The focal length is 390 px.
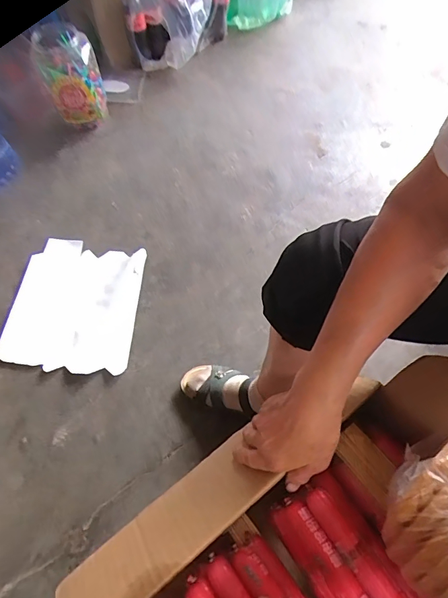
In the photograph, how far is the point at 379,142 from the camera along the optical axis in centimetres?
105.1

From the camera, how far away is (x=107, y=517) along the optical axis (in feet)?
2.190

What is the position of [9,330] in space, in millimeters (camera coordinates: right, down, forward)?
(-446, 65, 810)

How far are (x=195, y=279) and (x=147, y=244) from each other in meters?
0.148

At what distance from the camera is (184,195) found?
38.85 inches

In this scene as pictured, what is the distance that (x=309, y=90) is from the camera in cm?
117.8

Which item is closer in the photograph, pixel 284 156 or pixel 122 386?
pixel 122 386

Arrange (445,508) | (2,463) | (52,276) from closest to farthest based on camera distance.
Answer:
(445,508)
(2,463)
(52,276)

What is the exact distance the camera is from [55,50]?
0.880 metres

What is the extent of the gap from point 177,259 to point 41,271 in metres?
0.305

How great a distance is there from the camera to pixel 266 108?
1.120 metres

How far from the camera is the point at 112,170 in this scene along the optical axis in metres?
1.013

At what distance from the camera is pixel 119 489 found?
0.691 metres

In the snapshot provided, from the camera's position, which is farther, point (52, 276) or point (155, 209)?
point (155, 209)

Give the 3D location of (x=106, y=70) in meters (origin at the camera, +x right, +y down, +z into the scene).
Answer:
(-0.397, -0.773, 1.318)

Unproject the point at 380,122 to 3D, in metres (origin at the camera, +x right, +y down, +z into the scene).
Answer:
(0.436, -0.490, 1.086)

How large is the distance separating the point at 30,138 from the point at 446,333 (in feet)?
3.474

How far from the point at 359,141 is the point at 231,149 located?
13.81 inches

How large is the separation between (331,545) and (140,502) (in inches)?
16.04

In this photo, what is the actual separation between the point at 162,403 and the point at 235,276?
1.058 feet

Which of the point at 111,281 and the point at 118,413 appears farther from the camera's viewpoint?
the point at 111,281

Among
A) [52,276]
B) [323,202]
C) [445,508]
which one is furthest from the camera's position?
[323,202]

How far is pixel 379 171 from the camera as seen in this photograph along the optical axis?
1009 mm
